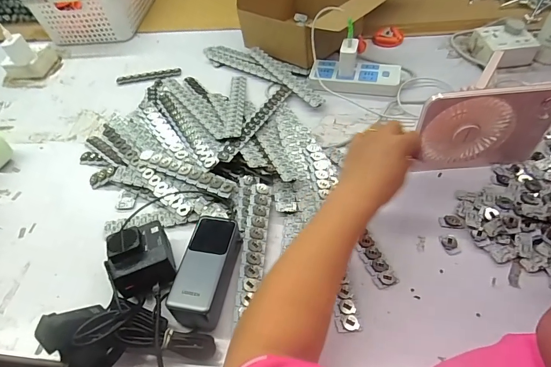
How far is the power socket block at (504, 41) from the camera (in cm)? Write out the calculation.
Edge pixels: (467, 44), (540, 44)
Physical span ≈ 14.1 cm
Span in the image = 540 - 467 = 73 px
Focal length ≈ 350 px
Distance = focal length * physical span / span in the image = 350 * 14.1 / 73 = 67.6 cm
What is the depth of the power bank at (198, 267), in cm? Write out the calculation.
Edge pixels: (220, 218), (187, 328)
Physical span ≈ 14.3 cm
Span in the image = sqrt((220 - 187)^2 + (328 - 218)^2) = 115 px
Distance = focal length * physical span / span in the image = 350 * 14.3 / 115 = 43.5 cm
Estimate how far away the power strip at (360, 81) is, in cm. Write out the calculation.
Edge pixels: (309, 74), (400, 80)
Physical span ≈ 17.8 cm
Span in the image = sqrt((400 - 309)^2 + (80 - 74)^2) = 91 px
Distance = focal length * physical span / span in the image = 350 * 17.8 / 91 = 68.5 cm
